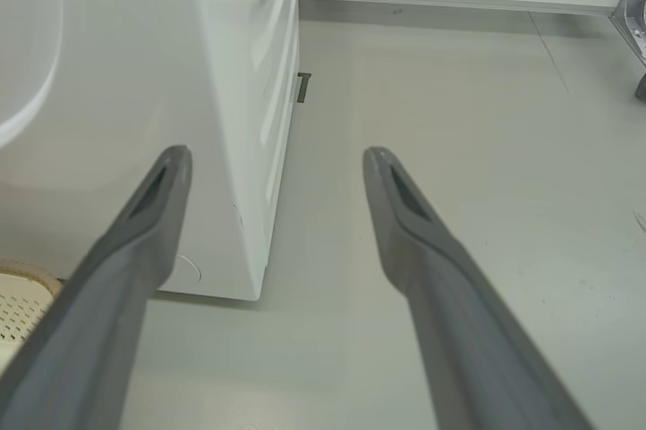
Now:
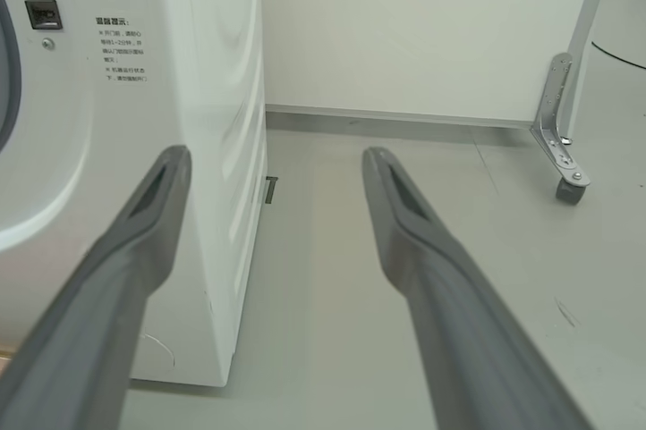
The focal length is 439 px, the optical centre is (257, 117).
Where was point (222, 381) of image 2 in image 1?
[254, 295]
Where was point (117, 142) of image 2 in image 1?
[103, 7]
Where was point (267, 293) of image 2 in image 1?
[302, 200]
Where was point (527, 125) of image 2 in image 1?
[607, 12]
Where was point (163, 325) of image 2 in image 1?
[185, 240]
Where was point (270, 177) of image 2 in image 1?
[303, 73]
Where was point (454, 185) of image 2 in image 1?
[515, 82]
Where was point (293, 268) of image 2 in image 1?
[331, 173]
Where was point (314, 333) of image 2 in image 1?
[355, 243]
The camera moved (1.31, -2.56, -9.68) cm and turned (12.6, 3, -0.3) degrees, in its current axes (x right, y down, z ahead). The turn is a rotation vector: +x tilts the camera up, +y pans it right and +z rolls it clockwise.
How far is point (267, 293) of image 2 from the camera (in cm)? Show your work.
Same point in image 1: (302, 200)
Lens distortion: small
With the camera's turn undone = (302, 200) rotated by (-12.6, -3, 0.3) degrees = (280, 306)
Disparity in x = 280 - 267 = 13 px
Pixels from centre = 280 - 257 = 23 px
Depth = (focal length * move right - pixels from centre * move ahead) / disparity = (439 * 1.31 - 23 * (-9.68)) / 13 = (575.09 - (-222.64)) / 13 = 797.73 / 13 = 61.4 cm
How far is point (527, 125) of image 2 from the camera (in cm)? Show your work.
Same point in image 1: (607, 12)
Lens distortion: too large to triangulate
Estimated depth: about 88.3 cm
